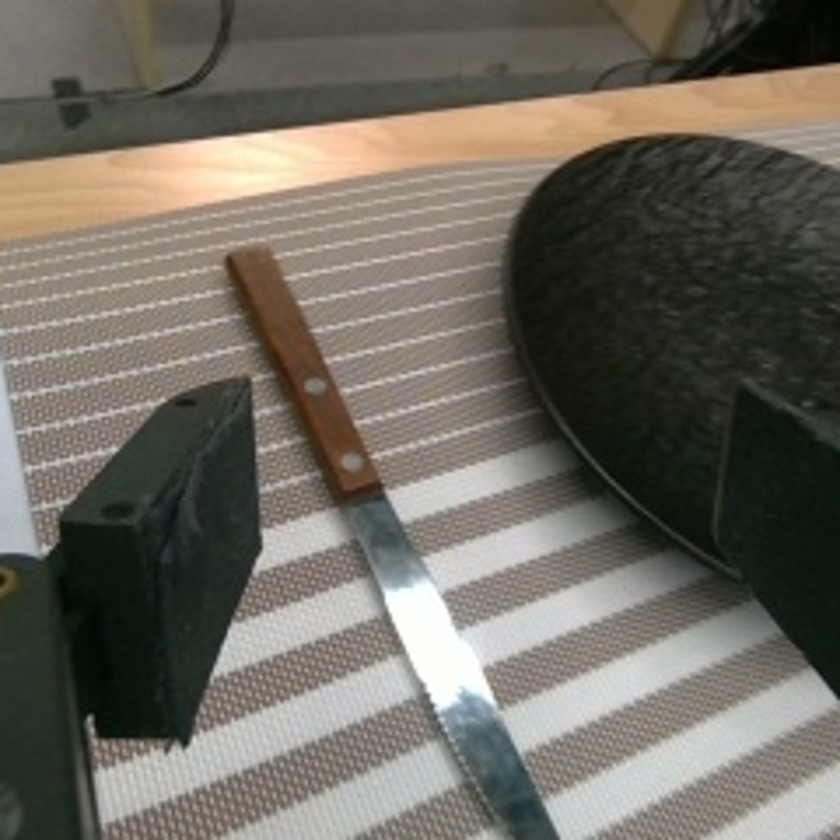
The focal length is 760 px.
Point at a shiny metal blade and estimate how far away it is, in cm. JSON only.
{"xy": [446, 663], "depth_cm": 19.5}
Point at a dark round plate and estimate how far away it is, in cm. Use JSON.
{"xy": [715, 264], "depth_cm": 29.0}
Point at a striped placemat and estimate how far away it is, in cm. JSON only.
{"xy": [684, 733], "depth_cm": 19.5}
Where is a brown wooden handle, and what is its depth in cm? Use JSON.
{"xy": [274, 316], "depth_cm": 24.3}
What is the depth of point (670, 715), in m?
0.197
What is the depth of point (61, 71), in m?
1.356
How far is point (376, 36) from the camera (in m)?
1.600
